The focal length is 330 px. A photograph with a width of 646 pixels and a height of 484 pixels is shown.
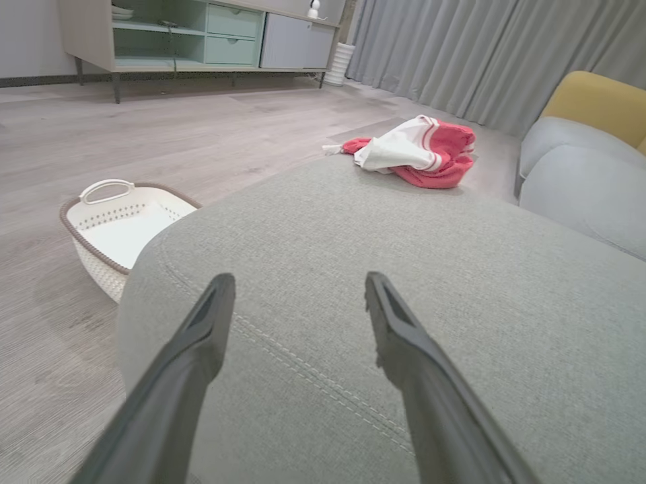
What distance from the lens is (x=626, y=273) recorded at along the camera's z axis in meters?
0.398

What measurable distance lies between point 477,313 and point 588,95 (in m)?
2.925

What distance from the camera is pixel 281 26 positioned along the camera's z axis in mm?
2211

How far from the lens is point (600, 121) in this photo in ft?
7.787

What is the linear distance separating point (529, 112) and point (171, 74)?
10.501ft

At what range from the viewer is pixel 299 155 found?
1538mm

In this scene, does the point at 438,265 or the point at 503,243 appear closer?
the point at 438,265

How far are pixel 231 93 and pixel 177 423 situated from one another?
95.50 inches

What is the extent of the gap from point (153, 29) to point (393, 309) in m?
1.955

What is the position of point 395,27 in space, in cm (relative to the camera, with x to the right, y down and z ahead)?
(75.6, -226.1, 355.2)

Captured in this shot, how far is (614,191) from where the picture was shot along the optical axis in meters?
0.865

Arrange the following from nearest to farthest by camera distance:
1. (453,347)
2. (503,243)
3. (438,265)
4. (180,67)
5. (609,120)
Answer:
(453,347) < (438,265) < (503,243) < (180,67) < (609,120)

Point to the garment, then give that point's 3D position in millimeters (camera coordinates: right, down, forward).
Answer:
(413,150), at (124, -126, 468)

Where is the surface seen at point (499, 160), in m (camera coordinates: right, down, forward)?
(1.239, -0.569, 2.406)

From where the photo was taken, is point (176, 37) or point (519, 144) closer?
point (176, 37)

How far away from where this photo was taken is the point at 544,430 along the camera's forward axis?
216mm

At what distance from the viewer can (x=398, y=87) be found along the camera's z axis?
12.376 feet

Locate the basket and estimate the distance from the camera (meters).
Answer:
[99, 228], 0.677 meters

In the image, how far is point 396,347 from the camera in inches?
3.17
